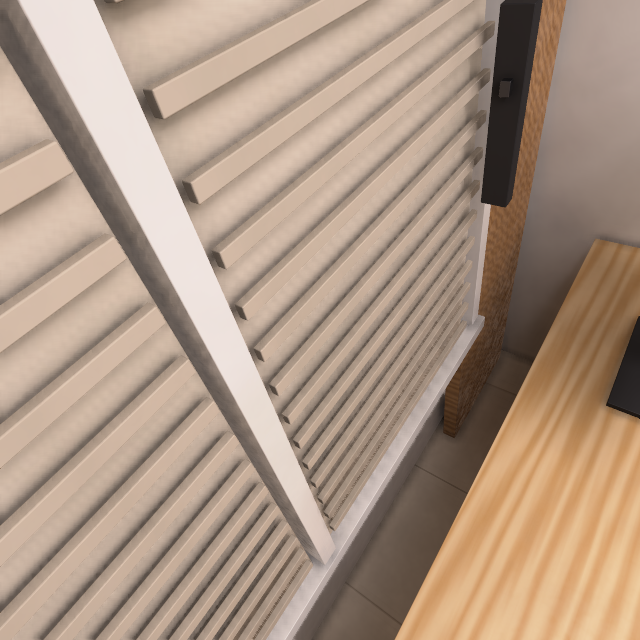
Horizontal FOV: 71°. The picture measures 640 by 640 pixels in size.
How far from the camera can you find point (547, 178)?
174.0cm

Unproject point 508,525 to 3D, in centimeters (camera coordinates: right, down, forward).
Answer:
(46.9, 51.1, 112.3)

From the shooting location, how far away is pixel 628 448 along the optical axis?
1.202 metres

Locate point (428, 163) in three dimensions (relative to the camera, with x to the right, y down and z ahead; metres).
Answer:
(0.216, -0.311, 0.897)

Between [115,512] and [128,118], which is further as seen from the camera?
[115,512]

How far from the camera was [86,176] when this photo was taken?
1.316 feet

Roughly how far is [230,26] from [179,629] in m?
0.821

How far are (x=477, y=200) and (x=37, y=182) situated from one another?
3.747 feet

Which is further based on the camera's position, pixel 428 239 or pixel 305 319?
pixel 428 239

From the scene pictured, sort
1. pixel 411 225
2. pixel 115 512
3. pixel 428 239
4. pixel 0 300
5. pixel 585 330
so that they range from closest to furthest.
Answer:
pixel 0 300 → pixel 115 512 → pixel 411 225 → pixel 428 239 → pixel 585 330

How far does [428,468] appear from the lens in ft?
7.008

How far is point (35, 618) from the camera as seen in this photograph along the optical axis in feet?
1.599

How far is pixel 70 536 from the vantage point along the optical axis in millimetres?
488

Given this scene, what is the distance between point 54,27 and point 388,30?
49.0cm

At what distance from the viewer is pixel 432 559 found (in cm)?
187.0

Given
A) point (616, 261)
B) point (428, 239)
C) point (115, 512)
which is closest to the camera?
point (115, 512)

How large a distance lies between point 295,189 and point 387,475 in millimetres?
973

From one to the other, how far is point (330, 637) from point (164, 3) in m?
2.032

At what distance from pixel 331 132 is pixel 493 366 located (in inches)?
82.56

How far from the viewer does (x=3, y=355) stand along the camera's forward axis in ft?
1.214

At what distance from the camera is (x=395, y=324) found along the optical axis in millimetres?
975

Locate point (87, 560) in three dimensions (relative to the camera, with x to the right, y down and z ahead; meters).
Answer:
(-0.268, 0.277, 0.520)

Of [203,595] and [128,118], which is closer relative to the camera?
[128,118]
